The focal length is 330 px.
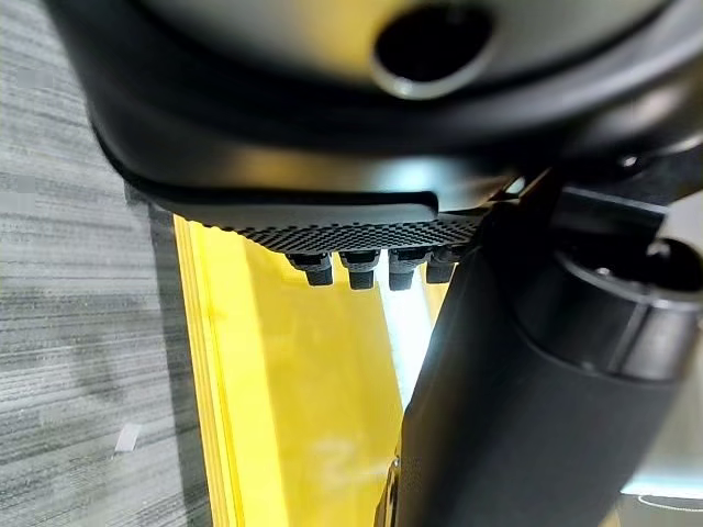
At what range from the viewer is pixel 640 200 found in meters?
0.051

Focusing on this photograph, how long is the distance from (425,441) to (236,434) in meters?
0.499

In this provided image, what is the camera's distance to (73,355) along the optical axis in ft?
1.691

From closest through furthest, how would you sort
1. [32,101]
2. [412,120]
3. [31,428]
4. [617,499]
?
[412,120]
[617,499]
[31,428]
[32,101]

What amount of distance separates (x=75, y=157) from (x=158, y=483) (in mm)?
575

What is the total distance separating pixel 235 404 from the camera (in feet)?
1.647

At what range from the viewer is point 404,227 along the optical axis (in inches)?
3.21

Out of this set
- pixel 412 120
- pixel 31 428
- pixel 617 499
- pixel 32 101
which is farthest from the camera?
pixel 32 101

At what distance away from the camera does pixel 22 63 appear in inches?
20.27

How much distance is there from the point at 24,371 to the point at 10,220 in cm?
22.1

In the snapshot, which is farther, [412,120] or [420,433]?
[420,433]

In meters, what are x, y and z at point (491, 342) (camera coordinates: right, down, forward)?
(0.025, 0.013, 0.067)

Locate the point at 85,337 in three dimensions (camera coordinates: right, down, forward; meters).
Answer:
(-0.450, 0.096, 0.532)

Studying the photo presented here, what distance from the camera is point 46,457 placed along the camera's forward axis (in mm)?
471

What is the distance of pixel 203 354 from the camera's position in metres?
0.489

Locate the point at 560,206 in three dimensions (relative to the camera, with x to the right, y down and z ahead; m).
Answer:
(0.032, -0.012, 0.055)

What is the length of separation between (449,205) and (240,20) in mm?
43

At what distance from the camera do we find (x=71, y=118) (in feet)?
1.839

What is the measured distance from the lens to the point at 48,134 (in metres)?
0.532

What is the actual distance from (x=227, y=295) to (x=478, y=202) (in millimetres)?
517

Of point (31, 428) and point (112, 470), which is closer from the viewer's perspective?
point (31, 428)

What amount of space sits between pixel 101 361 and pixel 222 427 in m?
0.245

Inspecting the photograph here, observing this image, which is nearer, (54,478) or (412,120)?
(412,120)
